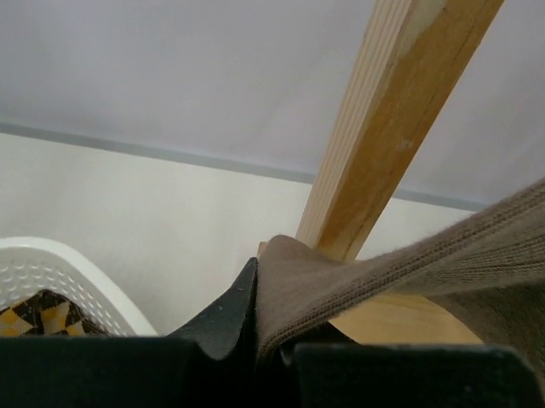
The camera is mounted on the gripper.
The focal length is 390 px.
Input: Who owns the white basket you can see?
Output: I can't tell from the photo who owns it.
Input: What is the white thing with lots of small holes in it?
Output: A plastic basket
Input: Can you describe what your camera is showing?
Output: A dark gripper is holding a piece of brown knitted fabric in front of a wooden post, with a white perforated basket holding patterned cloth on the left and a pale surface behind.
Input: Give the 3D distance separating the surface at <126, 134> and the brown sock at <430, 260>. I need it in m. Format: JSON
Output: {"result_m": 0.52}
